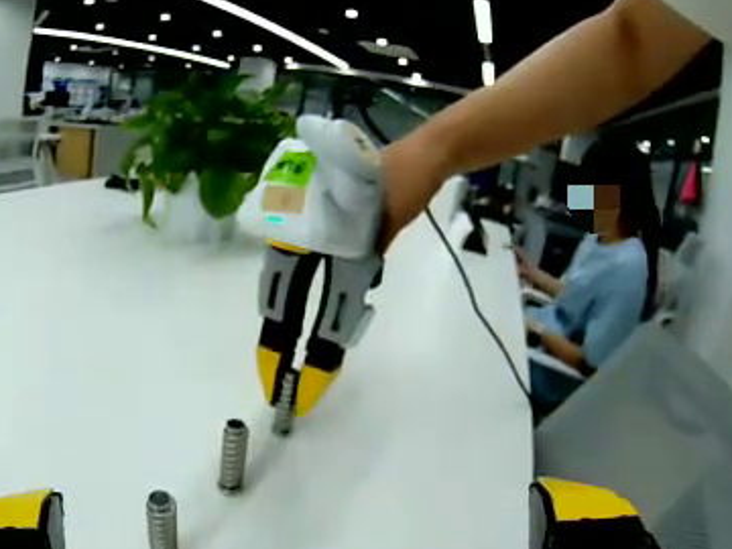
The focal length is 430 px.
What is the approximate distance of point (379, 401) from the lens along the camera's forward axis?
1.304ft

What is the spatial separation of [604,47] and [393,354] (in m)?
0.388

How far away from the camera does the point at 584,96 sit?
0.285 m

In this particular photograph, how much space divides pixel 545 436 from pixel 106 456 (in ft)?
1.290

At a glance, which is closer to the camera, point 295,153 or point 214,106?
point 295,153

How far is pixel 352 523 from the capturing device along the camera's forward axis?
25.2cm

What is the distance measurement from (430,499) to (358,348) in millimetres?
222

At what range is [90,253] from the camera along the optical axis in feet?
1.858

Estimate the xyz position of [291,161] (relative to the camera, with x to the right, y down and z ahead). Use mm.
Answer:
(-39, -61, 224)

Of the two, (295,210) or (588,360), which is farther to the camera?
(588,360)

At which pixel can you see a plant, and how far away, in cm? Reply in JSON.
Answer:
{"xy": [202, 135], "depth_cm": 62.5}

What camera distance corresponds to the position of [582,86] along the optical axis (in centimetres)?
28.2

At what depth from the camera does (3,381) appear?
0.861ft

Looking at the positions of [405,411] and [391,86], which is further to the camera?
[391,86]

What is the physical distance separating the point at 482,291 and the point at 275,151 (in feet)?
2.082

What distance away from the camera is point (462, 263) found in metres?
0.961

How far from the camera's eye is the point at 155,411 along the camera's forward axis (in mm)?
301

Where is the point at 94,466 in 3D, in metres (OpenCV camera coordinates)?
(-0.179, 0.132, 0.228)
